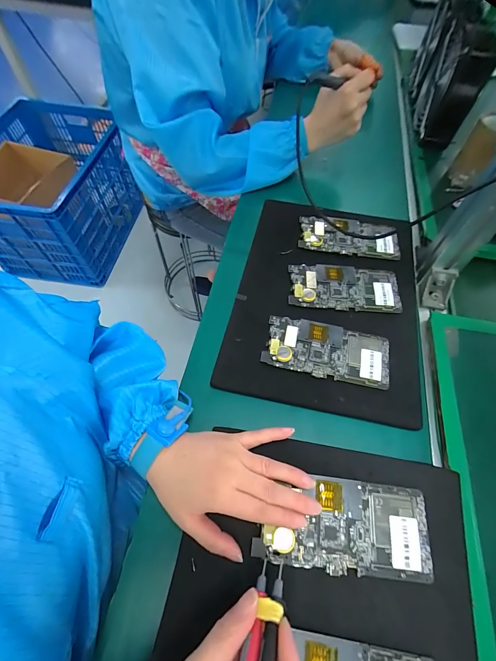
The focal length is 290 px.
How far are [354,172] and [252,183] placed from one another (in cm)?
21.9

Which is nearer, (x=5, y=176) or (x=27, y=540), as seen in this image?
(x=27, y=540)

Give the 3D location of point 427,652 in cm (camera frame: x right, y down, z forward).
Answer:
(14.2, 25.4, 20.7)

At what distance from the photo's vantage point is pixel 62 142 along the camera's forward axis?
151.0 centimetres

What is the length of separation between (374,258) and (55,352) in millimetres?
417

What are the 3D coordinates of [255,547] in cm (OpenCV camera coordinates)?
(0.7, 18.7, 23.8)

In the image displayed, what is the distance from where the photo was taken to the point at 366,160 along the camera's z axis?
599 millimetres

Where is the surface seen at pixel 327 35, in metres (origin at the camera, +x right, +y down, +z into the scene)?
(0.172, -0.621, 0.658)

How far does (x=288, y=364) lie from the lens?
0.349 meters

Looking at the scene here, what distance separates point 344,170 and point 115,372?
559 millimetres

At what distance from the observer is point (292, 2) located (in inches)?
42.09

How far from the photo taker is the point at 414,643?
0.688 ft

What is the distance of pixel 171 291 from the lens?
1.316m

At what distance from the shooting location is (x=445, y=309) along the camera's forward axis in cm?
40.5

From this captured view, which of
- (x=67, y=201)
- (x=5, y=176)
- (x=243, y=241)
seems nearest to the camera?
(x=243, y=241)

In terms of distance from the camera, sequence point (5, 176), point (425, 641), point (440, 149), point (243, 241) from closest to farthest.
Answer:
point (425, 641) → point (243, 241) → point (440, 149) → point (5, 176)

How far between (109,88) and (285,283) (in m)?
0.593

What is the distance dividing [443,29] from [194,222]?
60.0 cm

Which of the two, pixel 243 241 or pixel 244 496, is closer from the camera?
pixel 244 496

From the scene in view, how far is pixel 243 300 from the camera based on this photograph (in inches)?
16.05

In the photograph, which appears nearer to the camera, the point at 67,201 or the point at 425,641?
the point at 425,641

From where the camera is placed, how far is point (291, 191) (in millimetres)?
532

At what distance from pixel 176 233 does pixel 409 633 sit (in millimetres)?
936
